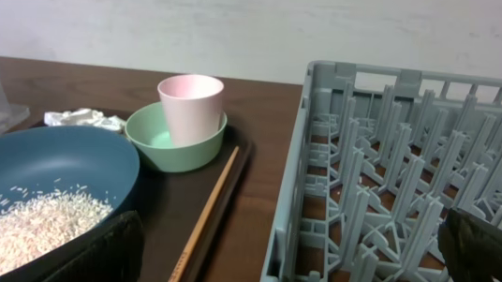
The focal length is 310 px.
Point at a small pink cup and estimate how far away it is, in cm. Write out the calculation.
Location: (197, 126)
Edge pixels: (165, 114), (221, 100)
Apparent size = √((221 - 165)² + (114 - 100)²) = 58 px
Real size ≈ 6.6 cm
Distance = focal length × real size / apparent size = 310 × 6.6 / 58 = 35.3 cm
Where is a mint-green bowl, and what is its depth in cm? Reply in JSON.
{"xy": [169, 158], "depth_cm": 33.4}
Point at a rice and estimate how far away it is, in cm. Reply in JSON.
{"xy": [42, 221], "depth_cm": 27.9}
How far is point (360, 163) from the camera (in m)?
0.271
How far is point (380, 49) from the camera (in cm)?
55.7
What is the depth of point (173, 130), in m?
0.361
